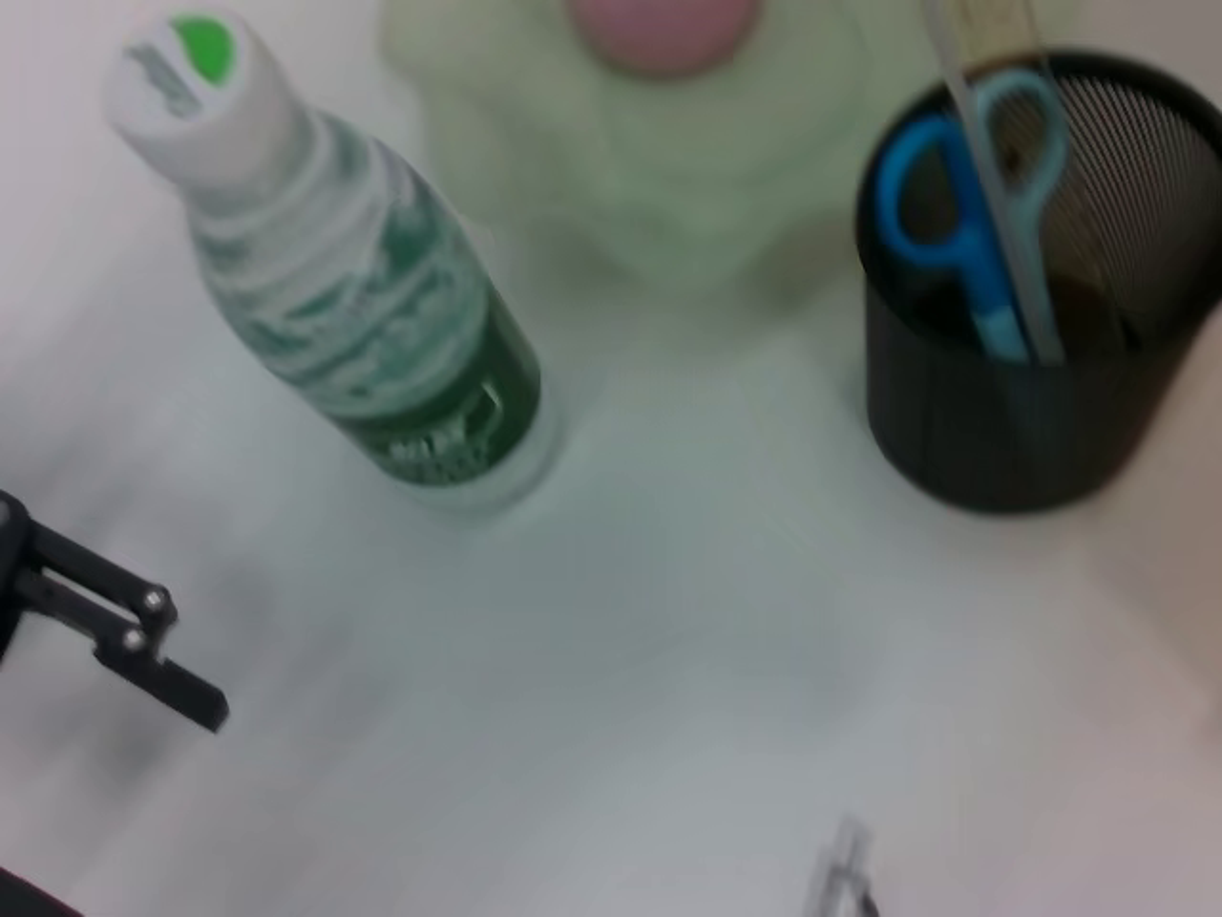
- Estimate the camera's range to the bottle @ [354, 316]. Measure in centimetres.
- Roughly 26.5 centimetres
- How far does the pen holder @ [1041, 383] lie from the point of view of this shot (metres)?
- Roughly 0.255 metres
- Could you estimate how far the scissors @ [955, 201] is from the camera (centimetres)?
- Roughly 28.0 centimetres
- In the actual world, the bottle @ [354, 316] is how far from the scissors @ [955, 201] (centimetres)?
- Roughly 14.5 centimetres
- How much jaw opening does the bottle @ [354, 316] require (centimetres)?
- Roughly 5.7 centimetres
